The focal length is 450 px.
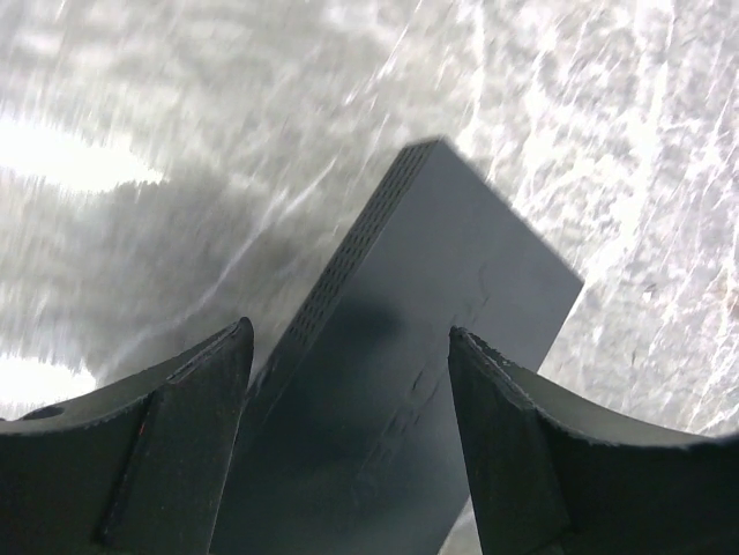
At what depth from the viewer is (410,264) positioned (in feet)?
0.530

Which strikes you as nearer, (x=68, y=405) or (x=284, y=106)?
(x=68, y=405)

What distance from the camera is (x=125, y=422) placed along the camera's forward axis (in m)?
0.073

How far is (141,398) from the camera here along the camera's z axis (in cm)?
8.3

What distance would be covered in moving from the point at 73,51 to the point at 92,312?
0.252ft

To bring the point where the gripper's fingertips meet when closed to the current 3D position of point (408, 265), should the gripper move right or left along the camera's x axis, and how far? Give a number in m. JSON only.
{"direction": "right", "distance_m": 0.020}

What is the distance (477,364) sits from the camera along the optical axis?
11.3cm

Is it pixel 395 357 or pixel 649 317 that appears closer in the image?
pixel 395 357

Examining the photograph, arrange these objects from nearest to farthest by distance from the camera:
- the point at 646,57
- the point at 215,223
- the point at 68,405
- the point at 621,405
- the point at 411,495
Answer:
the point at 68,405, the point at 215,223, the point at 411,495, the point at 646,57, the point at 621,405

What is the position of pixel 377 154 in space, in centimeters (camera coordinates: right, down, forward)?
(0.4, -4.9, 17.6)

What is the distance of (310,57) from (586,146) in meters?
0.147

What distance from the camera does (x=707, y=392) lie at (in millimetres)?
310

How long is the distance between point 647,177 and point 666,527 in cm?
25.4

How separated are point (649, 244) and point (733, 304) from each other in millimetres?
111

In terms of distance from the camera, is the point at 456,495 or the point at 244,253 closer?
the point at 244,253

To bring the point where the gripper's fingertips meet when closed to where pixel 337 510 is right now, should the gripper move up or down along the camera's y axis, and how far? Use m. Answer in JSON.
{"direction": "down", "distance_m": 0.063}

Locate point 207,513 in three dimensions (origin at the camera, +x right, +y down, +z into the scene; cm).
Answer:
(-3.9, 5.7, 10.9)

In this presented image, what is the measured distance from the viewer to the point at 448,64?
0.607ft

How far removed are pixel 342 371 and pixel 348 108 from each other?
0.096m

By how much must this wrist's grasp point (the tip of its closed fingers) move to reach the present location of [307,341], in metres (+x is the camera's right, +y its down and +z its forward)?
(-0.014, 0.003, 0.002)

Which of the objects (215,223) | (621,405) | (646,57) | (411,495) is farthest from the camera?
(621,405)

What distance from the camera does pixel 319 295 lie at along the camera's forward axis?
16.4 cm

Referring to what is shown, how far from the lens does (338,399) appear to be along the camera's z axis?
154 millimetres

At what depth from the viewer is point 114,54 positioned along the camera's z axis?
0.439 feet

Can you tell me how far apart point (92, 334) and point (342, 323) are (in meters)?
0.079

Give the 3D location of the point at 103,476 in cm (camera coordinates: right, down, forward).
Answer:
(-3.9, 2.9, 6.7)

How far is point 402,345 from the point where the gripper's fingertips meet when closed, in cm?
2.3
